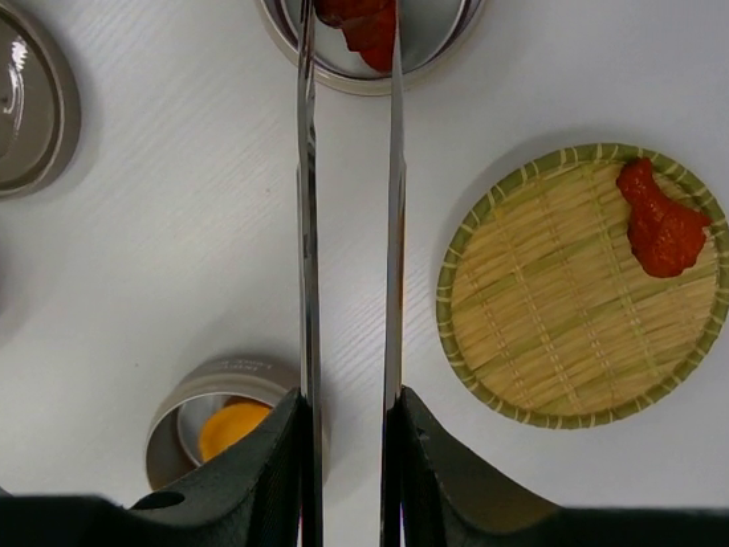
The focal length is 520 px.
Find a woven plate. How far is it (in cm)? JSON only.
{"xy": [560, 334], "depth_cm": 33.1}
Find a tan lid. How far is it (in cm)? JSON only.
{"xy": [9, 96], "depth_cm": 28.9}
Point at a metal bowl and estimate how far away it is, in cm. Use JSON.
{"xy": [436, 25], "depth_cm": 27.4}
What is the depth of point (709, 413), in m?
0.357
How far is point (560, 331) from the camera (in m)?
0.331
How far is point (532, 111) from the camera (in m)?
0.293
